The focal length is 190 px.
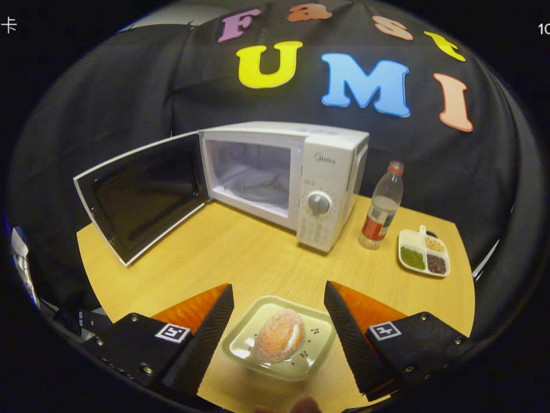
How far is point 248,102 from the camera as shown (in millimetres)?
658

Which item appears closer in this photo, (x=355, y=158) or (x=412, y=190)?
(x=355, y=158)

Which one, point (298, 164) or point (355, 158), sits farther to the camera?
point (298, 164)

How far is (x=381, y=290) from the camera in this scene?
256 mm

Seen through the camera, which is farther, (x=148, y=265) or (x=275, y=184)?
(x=275, y=184)

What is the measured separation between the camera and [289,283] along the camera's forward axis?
0.966ft

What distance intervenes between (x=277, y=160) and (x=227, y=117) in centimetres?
38.3

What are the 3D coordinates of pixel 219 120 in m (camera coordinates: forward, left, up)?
(0.760, 0.265, 0.465)

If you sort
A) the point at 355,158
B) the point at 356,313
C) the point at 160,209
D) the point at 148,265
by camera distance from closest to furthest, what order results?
the point at 356,313
the point at 355,158
the point at 148,265
the point at 160,209

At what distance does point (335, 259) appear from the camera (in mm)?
339

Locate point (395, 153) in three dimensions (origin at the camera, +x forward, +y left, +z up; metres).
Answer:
(0.505, -0.409, 0.209)

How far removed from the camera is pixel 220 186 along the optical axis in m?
0.532

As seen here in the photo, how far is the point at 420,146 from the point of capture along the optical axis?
0.442 metres

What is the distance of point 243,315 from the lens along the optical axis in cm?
22.5

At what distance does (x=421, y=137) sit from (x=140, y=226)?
2.813 feet

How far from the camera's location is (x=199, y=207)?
1.646 feet

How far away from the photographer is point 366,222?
0.350m

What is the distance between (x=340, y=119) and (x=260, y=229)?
0.499 meters

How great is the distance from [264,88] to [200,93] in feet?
1.214

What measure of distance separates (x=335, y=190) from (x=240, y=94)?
69.5cm

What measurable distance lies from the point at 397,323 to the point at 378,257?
318mm

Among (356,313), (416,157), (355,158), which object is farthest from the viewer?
(416,157)

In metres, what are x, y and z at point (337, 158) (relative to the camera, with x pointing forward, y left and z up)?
(0.243, -0.089, 0.079)
